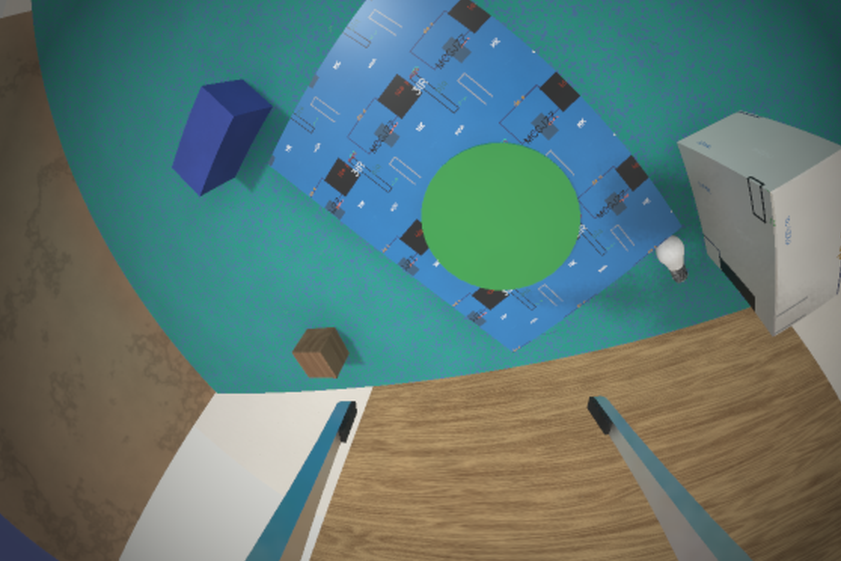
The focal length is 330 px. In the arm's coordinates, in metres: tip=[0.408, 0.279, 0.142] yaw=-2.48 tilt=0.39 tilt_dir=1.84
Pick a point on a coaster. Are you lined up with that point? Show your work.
Coaster: pixel (501, 216)
Going straight down, the gripper lands at: (492, 231)
Error right in the picture ≈ 0.005 m
Error up in the picture ≈ 0.010 m
Picture right, in the arm's axes = (cos(yaw), sin(yaw)) = (cos(-2.48), sin(-2.48)) = (-0.789, -0.614)
Picture up, in the arm's axes = (-sin(yaw), cos(yaw)) = (0.614, -0.789)
Move = error right · picture right + error up · picture up = 0.005 · (-0.789, -0.614) + 0.010 · (0.614, -0.789) = (0.002, -0.011) m
Goal = tip + move = (0.408, 0.279) + (0.002, -0.011) = (0.410, 0.268) m
Length of the move = √(0.002² + (-0.011)²) = 0.011 m
Lined up (within 0.02 m)? 0.011 < 0.02, so yes
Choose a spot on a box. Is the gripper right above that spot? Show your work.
Box: pixel (770, 213)
Going straight down, the gripper lands at: (492, 231)
Error right in the picture ≈ 0.115 m
Error up in the picture ≈ 0.056 m
Picture right, in the arm's axes = (cos(yaw), sin(yaw)) = (cos(-2.48), sin(-2.48)) = (-0.789, -0.614)
Picture up, in the arm's axes = (-sin(yaw), cos(yaw)) = (0.614, -0.789)
Move = error right · picture right + error up · picture up = 0.115 · (-0.789, -0.614) + 0.056 · (0.614, -0.789) = (-0.056, -0.115) m
Goal = tip + move = (0.408, 0.279) + (-0.056, -0.115) = (0.352, 0.164) m
Length of the move = √((-0.056)² + (-0.115)²) = 0.128 m
Lined up (within 0.02 m)? 0.128 ≥ 0.02, so no
